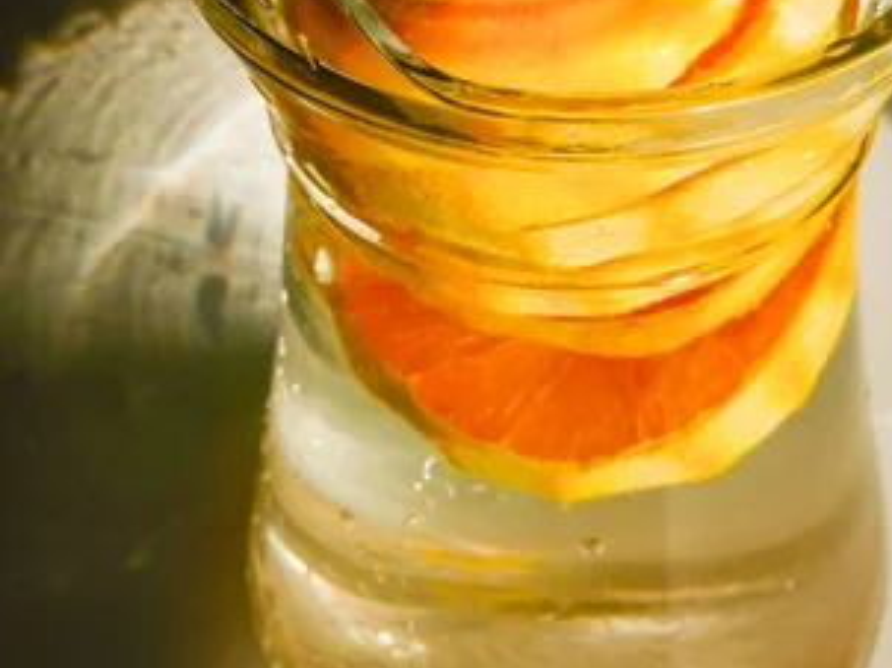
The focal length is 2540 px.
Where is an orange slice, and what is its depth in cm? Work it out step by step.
Position in the image: (598, 391)
Opposite edges: (373, 391), (822, 367)
Span in pixels = √((822 - 373)² + (391 - 367)²) = 450 px
Real span ≈ 6.8 cm
Depth = focal length × real span / span in pixels = 2540 × 6.8 / 450 = 38.4 cm
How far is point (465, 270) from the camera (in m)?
0.369
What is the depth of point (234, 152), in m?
0.564
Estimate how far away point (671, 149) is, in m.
0.346
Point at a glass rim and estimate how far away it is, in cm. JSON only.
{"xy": [583, 107], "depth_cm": 34.5}
